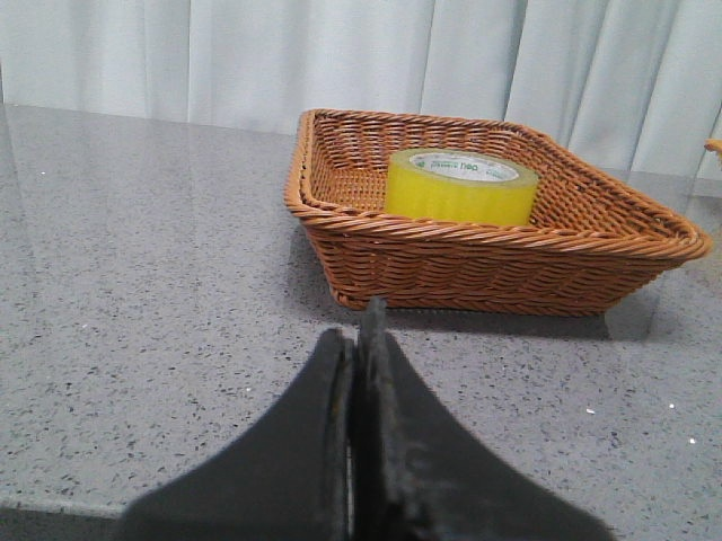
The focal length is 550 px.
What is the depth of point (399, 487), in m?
0.06
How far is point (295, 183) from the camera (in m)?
0.32
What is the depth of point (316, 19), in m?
0.71
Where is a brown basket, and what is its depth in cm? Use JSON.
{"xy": [486, 242], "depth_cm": 28.1}
